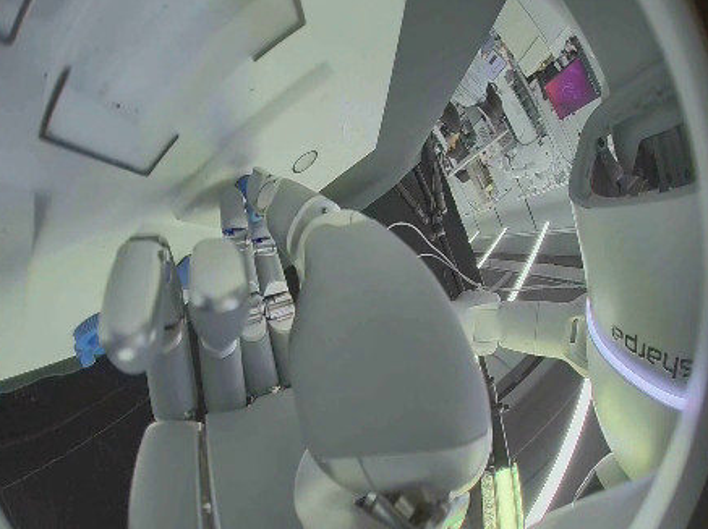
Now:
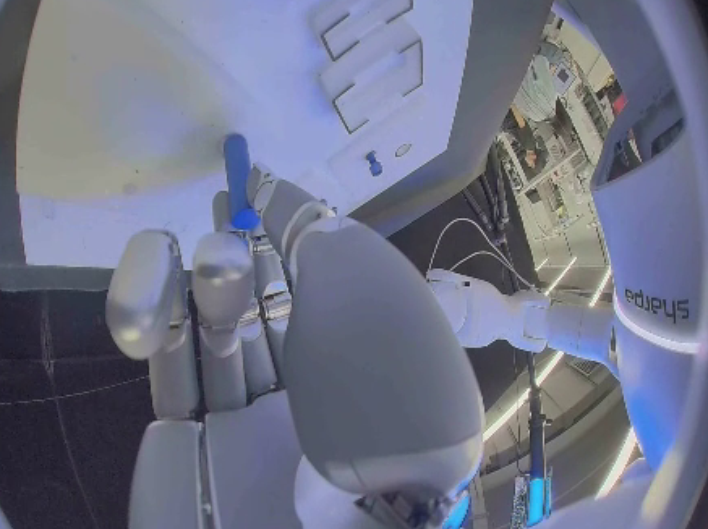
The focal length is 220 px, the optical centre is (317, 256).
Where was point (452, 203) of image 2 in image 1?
[385, 200]
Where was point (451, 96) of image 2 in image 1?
[382, 70]
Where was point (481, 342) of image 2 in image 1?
hidden
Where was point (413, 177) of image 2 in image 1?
[333, 187]
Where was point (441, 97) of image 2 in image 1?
[365, 72]
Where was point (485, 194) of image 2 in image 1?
[420, 187]
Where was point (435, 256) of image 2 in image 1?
hidden
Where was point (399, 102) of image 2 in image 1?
[278, 83]
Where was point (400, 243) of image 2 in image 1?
hidden
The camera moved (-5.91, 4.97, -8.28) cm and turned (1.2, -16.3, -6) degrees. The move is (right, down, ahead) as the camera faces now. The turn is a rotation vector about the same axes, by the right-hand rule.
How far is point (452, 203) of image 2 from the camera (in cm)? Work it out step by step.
Same point in image 1: (385, 200)
Lens distortion: too large to triangulate
Estimated depth ≈ 66.4 cm
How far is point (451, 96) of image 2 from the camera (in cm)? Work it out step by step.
Same point in image 1: (382, 70)
Lens distortion: too large to triangulate
Estimated depth ≈ 18.8 cm
